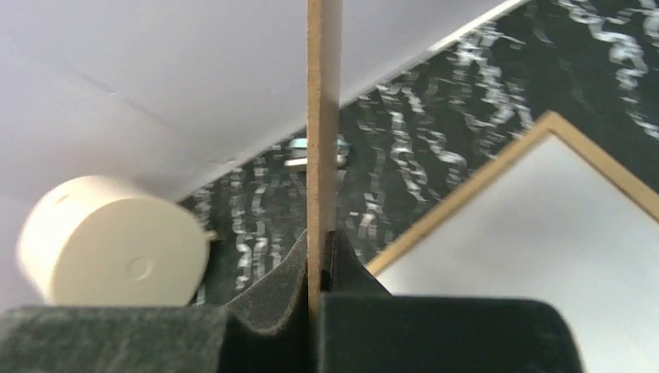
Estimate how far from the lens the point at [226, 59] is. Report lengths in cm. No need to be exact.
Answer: The depth of the point at [226, 59] is 61 cm.
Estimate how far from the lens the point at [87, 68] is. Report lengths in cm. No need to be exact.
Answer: The depth of the point at [87, 68] is 61 cm.
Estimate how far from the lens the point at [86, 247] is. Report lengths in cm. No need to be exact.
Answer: The depth of the point at [86, 247] is 59 cm.
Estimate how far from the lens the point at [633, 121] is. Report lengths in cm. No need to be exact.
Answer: The depth of the point at [633, 121] is 41 cm.
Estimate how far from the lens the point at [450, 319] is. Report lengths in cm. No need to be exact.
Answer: The depth of the point at [450, 319] is 3 cm.
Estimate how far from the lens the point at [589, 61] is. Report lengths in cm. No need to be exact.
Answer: The depth of the point at [589, 61] is 45 cm.
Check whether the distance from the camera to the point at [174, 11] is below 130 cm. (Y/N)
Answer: Y
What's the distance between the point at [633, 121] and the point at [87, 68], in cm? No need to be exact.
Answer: The real-world distance between the point at [633, 121] and the point at [87, 68] is approximately 70 cm.
